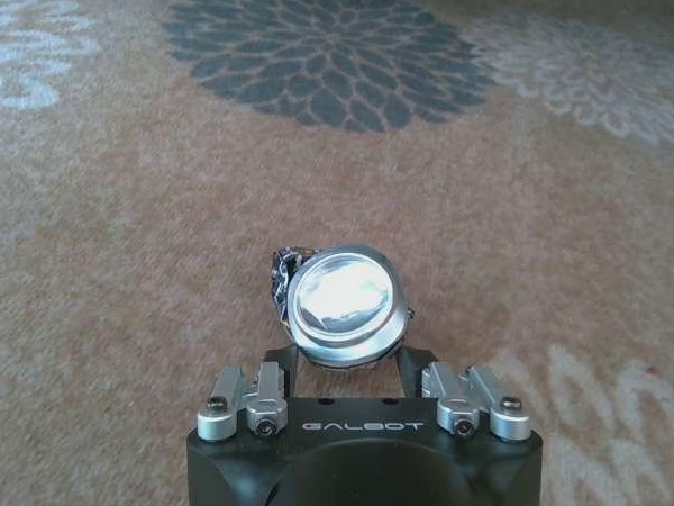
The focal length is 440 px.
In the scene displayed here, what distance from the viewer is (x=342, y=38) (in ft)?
1.702

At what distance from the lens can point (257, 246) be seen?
28.9 centimetres

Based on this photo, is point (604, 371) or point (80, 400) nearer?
point (80, 400)

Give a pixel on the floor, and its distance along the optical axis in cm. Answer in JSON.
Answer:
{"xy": [142, 267], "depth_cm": 26.4}

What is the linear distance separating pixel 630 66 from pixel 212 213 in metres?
0.596

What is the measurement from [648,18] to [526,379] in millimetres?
784

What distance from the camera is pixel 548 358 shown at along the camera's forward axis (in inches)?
10.46

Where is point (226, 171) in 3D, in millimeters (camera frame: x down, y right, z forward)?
(-62, -84, 333)

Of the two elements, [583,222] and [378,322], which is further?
[583,222]

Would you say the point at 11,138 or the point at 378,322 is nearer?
the point at 378,322

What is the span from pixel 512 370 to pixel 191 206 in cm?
23.3

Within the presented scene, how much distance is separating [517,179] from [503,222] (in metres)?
0.063

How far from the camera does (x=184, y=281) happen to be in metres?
0.262

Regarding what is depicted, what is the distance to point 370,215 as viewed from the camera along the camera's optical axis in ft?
1.072

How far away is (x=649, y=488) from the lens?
222 mm

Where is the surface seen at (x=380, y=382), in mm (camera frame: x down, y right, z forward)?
(71, 24, 240)

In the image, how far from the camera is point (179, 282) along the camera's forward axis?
0.260m

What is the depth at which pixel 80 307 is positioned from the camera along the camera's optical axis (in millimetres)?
239
